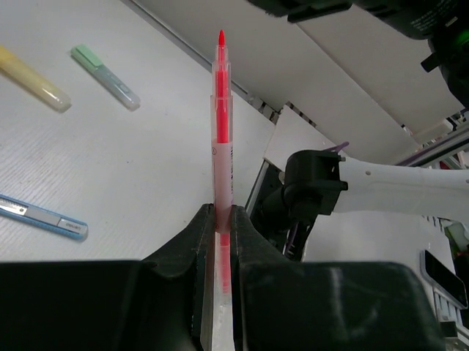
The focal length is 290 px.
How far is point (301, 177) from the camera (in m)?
0.37
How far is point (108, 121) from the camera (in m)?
0.40
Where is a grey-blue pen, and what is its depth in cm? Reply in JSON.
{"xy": [13, 208], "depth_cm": 28.9}
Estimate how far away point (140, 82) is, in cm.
46.3
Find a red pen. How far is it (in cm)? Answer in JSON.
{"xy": [222, 99], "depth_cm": 12.4}
